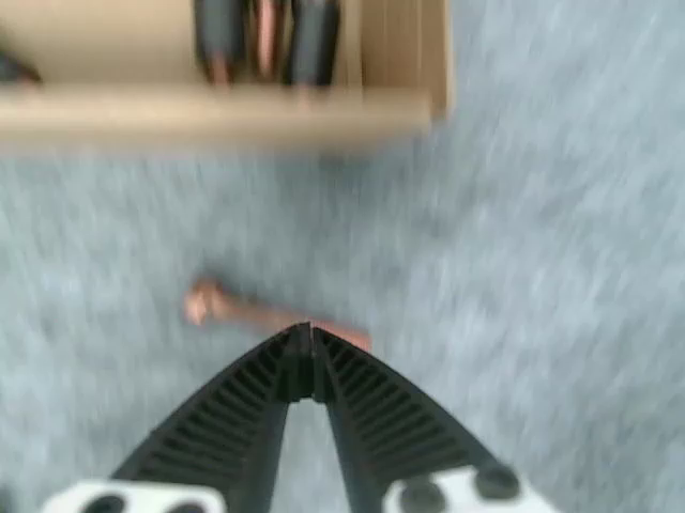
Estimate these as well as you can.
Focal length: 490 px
Q: Depth of the spot at pixel column 359, row 200 from the viewer, in metres?
A: 0.152 m
Q: Quick one: depth of the spot at pixel column 632, row 299, in metres?
A: 0.178 m
Q: Of the two, the spot at pixel column 51, row 177 and the spot at pixel column 319, row 421, which is closest to the camera?
A: The spot at pixel column 51, row 177
Q: Is the spot at pixel column 185, row 92 less than 0.2 m from the camera? Reply YES or NO.
A: YES
Q: Kindly provide the distance between the spot at pixel column 594, row 144 and the spot at pixel column 632, row 299. [metres]
A: 0.060 m
Q: Where along the depth axis is the spot at pixel column 594, row 144, counting from the camera, in metres?
A: 0.159 m
Q: dist the spot at pixel column 636, row 185 to the spot at pixel column 185, row 92, in metres?
A: 0.148 m
